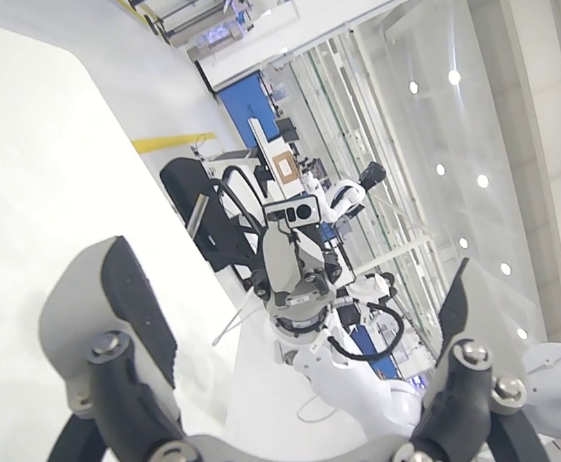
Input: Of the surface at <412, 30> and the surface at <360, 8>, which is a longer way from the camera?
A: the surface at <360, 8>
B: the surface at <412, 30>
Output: B
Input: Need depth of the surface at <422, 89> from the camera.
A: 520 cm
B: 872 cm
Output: A
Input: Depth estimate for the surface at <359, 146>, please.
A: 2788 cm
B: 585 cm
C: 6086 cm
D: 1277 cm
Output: B
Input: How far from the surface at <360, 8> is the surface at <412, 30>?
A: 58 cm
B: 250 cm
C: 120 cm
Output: C
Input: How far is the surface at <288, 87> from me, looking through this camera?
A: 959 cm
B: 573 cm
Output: B
